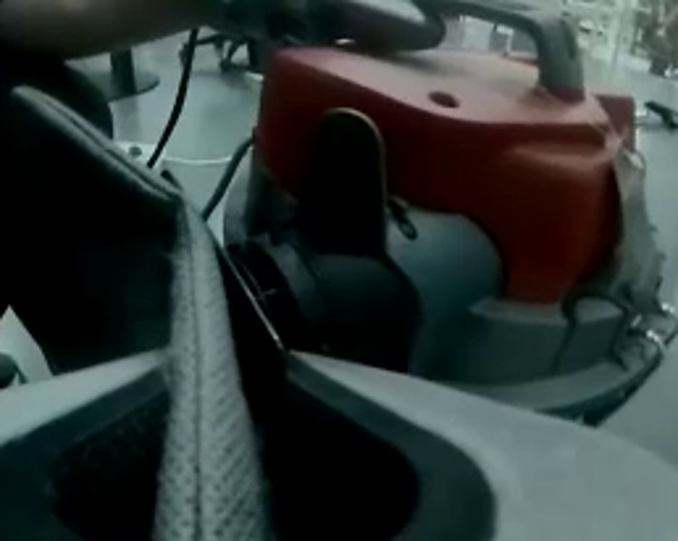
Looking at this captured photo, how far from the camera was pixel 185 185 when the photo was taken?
0.861 meters

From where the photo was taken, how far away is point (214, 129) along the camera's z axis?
3.674 ft

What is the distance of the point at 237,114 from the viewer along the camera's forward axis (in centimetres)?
123.1

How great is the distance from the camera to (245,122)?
1.188 metres
